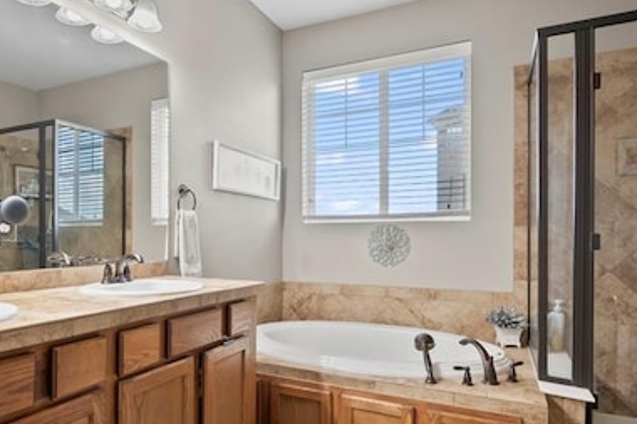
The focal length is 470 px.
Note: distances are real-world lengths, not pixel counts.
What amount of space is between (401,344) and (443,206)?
932 millimetres

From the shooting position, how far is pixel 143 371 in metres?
1.38

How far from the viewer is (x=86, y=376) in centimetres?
116

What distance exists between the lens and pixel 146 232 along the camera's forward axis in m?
2.22

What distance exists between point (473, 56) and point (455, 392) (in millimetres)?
2138

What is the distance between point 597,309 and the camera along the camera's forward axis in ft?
9.37

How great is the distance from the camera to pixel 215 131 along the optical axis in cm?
279

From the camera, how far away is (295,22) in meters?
3.63

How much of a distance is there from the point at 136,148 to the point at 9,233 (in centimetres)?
77

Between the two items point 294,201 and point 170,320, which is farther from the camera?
point 294,201

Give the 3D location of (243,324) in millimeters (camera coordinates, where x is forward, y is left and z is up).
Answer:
(1999, 331, -493)

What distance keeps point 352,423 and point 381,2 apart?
268 cm

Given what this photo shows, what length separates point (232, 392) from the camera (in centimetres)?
188

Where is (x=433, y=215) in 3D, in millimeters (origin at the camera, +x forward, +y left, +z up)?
(3269, -724, -39)

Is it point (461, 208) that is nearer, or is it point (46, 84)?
point (46, 84)

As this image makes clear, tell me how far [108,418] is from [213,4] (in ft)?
7.94

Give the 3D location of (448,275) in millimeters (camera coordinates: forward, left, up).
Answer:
(3199, -813, -428)

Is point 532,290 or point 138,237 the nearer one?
point 138,237

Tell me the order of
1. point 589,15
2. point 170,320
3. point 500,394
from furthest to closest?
point 589,15 > point 500,394 > point 170,320

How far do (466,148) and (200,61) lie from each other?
1743 mm

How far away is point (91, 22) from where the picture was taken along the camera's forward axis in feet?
6.39

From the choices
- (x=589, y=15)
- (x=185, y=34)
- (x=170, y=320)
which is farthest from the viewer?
(x=589, y=15)

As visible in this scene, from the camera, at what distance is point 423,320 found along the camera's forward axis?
126 inches
